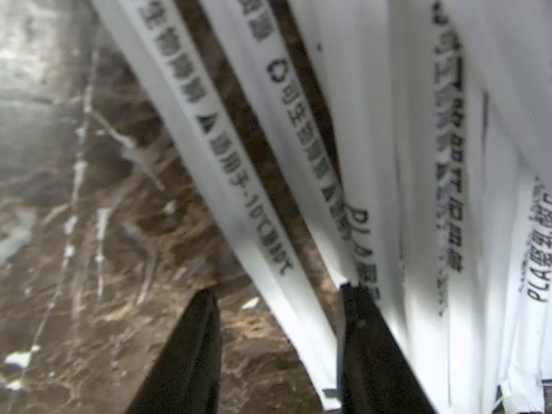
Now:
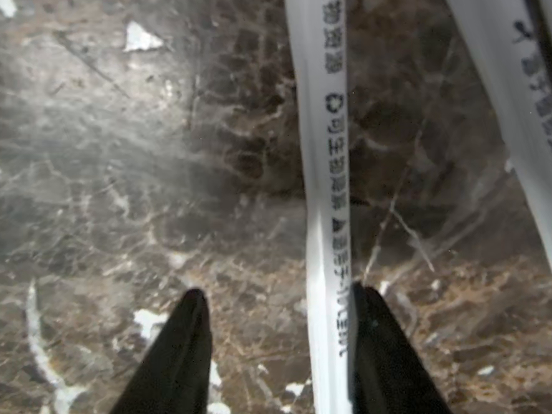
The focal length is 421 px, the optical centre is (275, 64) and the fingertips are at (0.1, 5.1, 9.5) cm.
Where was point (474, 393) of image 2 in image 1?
[243, 330]
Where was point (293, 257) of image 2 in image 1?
out of view
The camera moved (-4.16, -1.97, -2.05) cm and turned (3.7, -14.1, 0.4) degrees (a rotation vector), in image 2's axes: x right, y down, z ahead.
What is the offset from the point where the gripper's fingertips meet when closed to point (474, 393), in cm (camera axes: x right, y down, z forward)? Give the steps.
Match in image 1: (243, 330)
Lens distortion: small
Corrected for the turn = (243, 330) rotated by (-3.7, 14.1, -0.4) degrees = (350, 373)
Disparity in x = 350 - 474 = -124 px
Pixels from centre = 350 - 275 = 75 px
Depth = (focal length * move right - pixels from centre * move ahead) / disparity = (421 * (-4.16) - 75 * (-2.05)) / (-124) = (-1751.36 - (-153.75)) / (-124) = -1597.61 / (-124) = 12.9 cm
Right of the camera ≈ 6.2 cm
Down from the camera ≈ 9.4 cm
Offset = (right, down, depth) - fingertips = (6.2, 9.4, 12.9) - (0.1, 5.1, 9.5) = (6.1, 4.3, 3.4) cm
Between the fingers? no
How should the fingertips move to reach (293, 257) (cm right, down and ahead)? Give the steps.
Match in image 1: out of view, so can't triangulate
Depth ≈ 10.7 cm
Right of the camera ≈ 0.5 cm
Down from the camera ≈ 4.6 cm
Offset = (right, down, depth) - fingertips = (0.5, 4.6, 10.7) - (0.1, 5.1, 9.5) = (0.4, -0.5, 1.2) cm
Between the fingers? maybe
